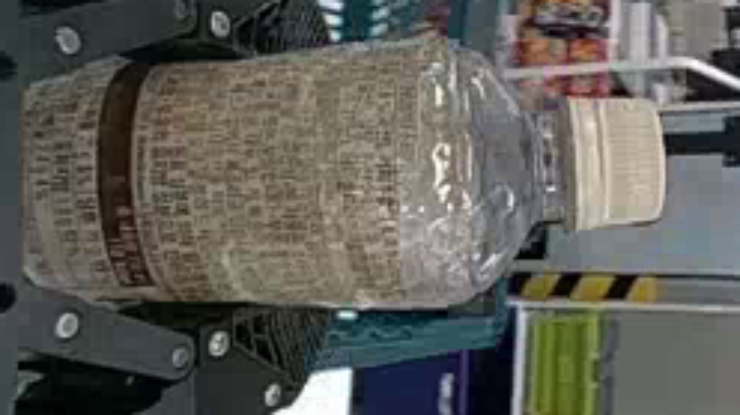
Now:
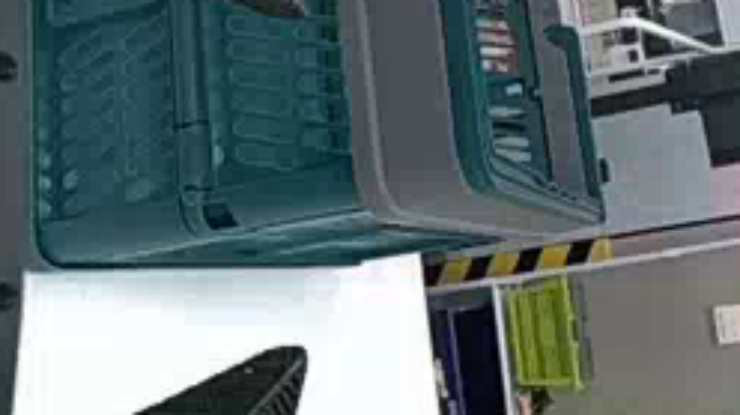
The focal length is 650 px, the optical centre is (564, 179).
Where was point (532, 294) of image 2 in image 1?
[560, 323]
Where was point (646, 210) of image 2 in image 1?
[694, 255]
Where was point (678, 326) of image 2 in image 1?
[711, 386]
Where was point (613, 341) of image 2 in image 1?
[639, 387]
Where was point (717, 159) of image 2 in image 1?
out of view
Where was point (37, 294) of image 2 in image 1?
out of view
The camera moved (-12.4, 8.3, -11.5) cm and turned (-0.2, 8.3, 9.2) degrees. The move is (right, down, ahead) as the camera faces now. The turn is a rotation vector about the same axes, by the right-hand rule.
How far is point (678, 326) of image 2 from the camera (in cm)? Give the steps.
Match in image 1: (711, 386)
Lens distortion: small
Without the rotation = (711, 386) rotated by (0.2, -8.3, -9.2) degrees = (645, 360)
Disparity in y = 360 − 326 = 34 px
Pixels from centre = 360 − 179 = 181 px
Depth = (focal length × move down − pixels from centre × move ahead) / disparity = (650 × 8.3 − 181 × (-11.5)) / 34 = (5395 − (-2081.5)) / 34 = 7476.5 / 34 = 219.9 cm
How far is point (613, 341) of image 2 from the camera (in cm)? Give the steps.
Match in image 1: (639, 387)
Lens distortion: small
Without the rotation = (639, 387) rotated by (0.2, -8.3, -9.2) degrees = (577, 375)
Disparity in x = 577 − 613 = -36 px
Pixels from centre = 577 − 564 = 13 px
Depth = (focal length × move right − pixels from centre × move ahead) / disparity = (650 × (-12.4) − 13 × (-11.5)) / (-36) = (-8060 − (-149.5)) / (-36) = -7910.5 / (-36) = 219.7 cm
